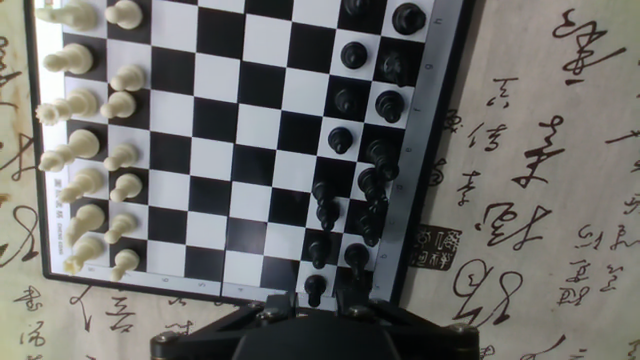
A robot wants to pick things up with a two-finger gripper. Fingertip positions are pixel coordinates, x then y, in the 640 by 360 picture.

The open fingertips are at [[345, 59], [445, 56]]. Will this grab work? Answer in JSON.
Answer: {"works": true}

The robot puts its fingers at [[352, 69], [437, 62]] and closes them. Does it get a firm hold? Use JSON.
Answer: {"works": true}

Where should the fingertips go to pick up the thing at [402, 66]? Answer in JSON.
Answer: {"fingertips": [[365, 66], [424, 66]]}

